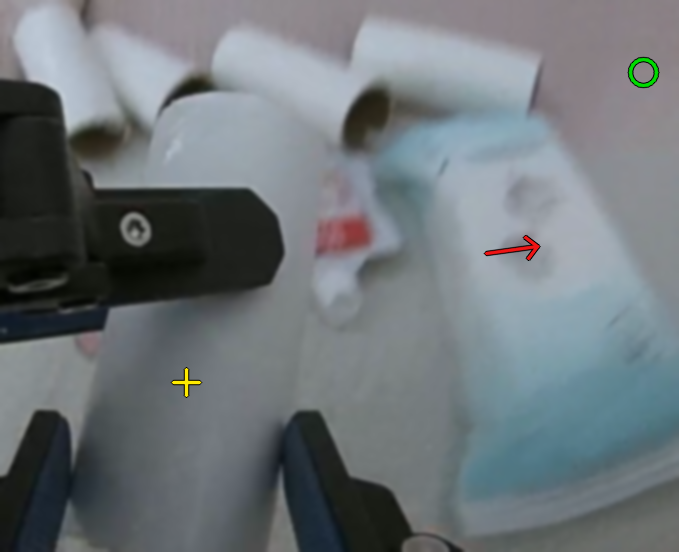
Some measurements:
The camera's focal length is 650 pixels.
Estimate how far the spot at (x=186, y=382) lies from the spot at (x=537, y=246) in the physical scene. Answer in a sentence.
I get 6.2 inches.
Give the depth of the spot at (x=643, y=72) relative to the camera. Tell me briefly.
14.0 inches.
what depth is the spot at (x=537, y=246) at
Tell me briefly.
Roughly 8.9 inches.
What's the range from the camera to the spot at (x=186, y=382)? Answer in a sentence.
I'd say 4.3 inches.
